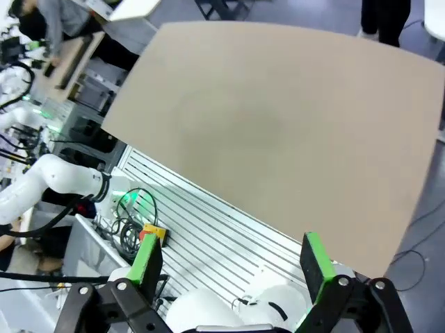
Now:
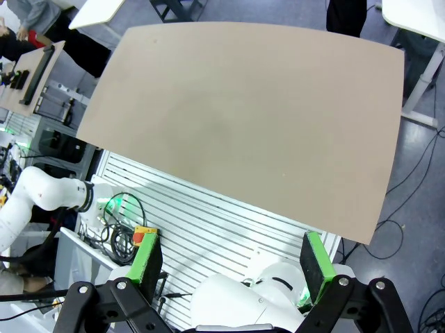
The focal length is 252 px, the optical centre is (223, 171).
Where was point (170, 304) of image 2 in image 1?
[167, 307]
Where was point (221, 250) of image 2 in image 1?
[226, 261]
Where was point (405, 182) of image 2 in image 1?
[435, 213]
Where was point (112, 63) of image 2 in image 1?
[146, 56]
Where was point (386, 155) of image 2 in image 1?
[414, 182]
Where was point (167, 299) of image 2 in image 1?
[165, 301]
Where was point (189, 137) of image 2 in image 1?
[206, 140]
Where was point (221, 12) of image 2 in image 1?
[265, 15]
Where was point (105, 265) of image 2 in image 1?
[111, 258]
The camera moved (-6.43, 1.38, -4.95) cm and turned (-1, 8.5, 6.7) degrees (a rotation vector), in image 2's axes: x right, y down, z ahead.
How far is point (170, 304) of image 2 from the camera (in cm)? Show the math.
In image 1: (167, 307)
Lens distortion: too large to triangulate
Depth by eye ≈ 84.2 cm
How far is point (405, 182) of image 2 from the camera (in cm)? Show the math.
In image 1: (435, 213)
Lens distortion: too large to triangulate
Depth by eye ≈ 124.4 cm
